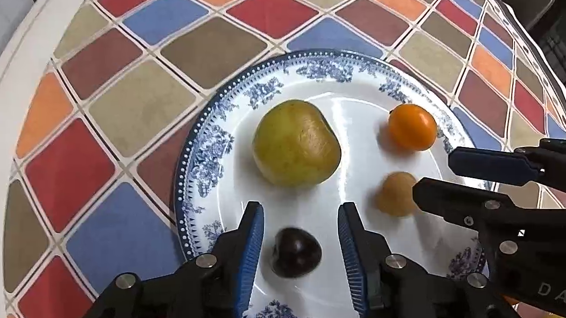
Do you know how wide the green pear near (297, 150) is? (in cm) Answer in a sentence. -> From the image, the width of the green pear near (297, 150) is estimated at 4.3 centimeters.
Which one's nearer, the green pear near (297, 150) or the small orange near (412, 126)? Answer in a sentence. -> Checking the green pear near (297, 150) against the small orange near (412, 126), the one with less depth is the green pear.
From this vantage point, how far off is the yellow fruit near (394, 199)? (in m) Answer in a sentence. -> Measured from the camera, the yellow fruit near (394, 199) is 0.161 meters away.
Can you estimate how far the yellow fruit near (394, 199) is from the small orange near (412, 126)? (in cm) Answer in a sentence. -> Between the small orange near (412, 126) and the yellow fruit near (394, 199), the distance is 5.2 centimeters.
